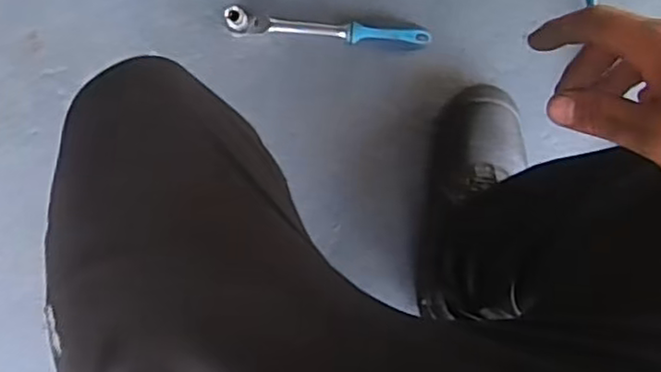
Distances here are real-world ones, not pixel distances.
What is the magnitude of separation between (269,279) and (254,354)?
0.163ft

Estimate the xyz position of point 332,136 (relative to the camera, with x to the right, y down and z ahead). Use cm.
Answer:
(0.4, -6.0, 80.2)

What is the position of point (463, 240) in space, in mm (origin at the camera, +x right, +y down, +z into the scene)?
(138, 56, 685)

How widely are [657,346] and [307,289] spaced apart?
0.23m

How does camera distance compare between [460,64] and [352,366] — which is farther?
[460,64]

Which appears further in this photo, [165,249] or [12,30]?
[12,30]

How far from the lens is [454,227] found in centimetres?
69.5

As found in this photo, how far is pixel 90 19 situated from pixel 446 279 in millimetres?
510

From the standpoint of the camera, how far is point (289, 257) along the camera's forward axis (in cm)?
48.4

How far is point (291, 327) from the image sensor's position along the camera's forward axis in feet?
1.54

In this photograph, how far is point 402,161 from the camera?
80.8 centimetres

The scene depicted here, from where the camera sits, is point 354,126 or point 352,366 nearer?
point 352,366

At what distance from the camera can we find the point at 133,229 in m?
0.50

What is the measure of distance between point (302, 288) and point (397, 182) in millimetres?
356

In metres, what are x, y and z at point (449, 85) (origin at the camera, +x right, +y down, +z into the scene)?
(0.149, -0.125, 0.815)

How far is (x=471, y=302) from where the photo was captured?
2.233 feet

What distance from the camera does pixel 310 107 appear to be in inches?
31.57

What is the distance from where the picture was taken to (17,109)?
826mm

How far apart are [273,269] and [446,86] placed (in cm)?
42.1

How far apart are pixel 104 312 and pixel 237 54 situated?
402mm

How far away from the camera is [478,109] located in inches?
30.03
